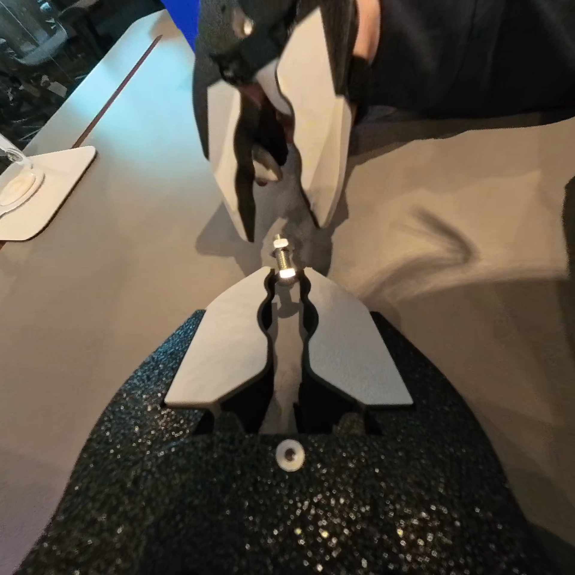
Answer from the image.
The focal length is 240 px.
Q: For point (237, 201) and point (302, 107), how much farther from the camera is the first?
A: Relative to point (302, 107), point (237, 201) is further back by 1.0 inches.
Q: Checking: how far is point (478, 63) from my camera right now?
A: In this image, the depth of point (478, 63) is roughly 6.2 inches.
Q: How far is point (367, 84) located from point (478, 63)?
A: The actual distance between point (367, 84) and point (478, 63) is close to 3.4 inches.
